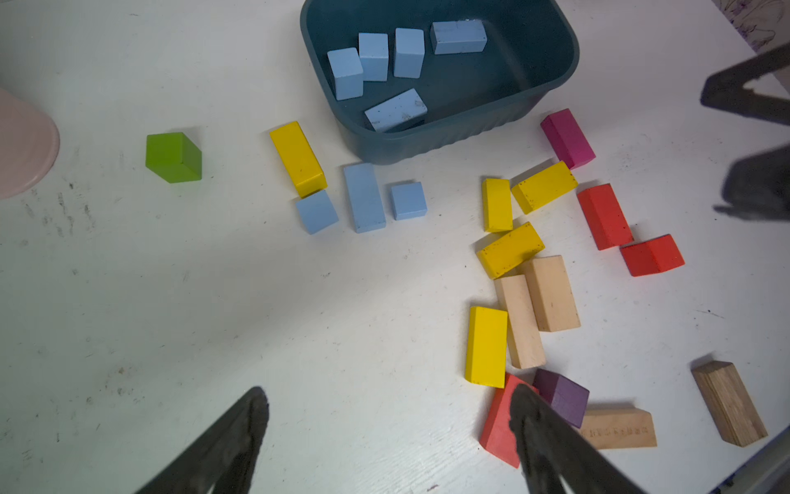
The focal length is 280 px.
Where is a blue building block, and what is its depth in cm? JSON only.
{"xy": [360, 177], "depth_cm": 26.6}
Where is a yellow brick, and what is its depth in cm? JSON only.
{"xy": [292, 145], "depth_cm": 25.3}
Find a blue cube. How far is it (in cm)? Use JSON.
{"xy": [410, 38], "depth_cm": 28.9}
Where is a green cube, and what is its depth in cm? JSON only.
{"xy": [174, 157], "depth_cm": 23.9}
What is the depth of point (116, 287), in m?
0.239
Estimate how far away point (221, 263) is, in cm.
25.1
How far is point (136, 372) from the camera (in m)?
0.225
